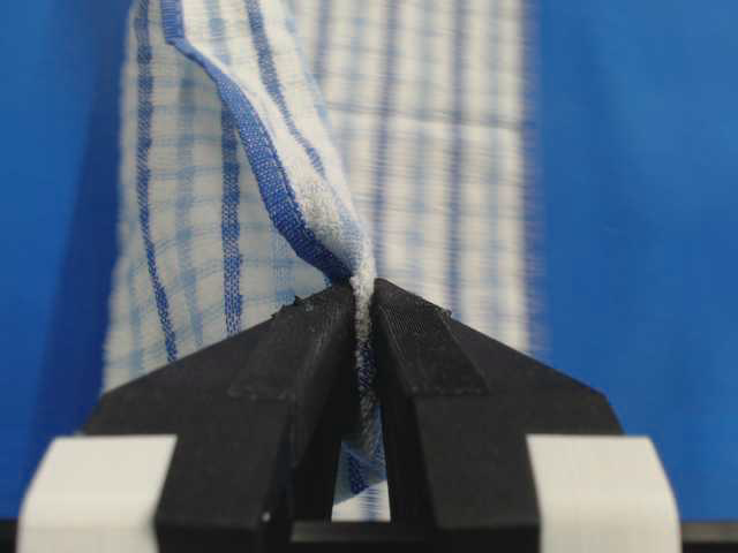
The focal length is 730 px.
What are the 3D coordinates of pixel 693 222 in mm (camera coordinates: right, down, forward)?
(124, -18, 270)

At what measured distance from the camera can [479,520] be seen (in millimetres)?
67

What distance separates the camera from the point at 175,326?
20.9 centimetres

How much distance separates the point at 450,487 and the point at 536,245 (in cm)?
19.6

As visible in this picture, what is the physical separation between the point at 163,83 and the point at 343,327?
14.4 cm

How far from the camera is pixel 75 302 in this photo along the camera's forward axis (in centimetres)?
22.8

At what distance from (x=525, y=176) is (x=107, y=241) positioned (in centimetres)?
14.7

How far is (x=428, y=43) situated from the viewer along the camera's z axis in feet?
0.921

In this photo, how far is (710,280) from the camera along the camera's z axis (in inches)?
10.27

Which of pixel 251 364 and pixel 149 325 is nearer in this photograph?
pixel 251 364

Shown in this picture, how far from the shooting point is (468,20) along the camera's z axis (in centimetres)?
28.7

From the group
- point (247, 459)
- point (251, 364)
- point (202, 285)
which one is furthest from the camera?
point (202, 285)

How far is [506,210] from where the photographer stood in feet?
0.854

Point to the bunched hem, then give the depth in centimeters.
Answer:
(334, 230), 14.5 centimeters

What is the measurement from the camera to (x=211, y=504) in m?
0.066

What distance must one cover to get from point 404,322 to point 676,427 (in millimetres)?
161

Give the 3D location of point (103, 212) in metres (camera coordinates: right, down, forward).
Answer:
(-0.083, -0.020, 0.241)

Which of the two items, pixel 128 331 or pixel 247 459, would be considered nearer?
pixel 247 459
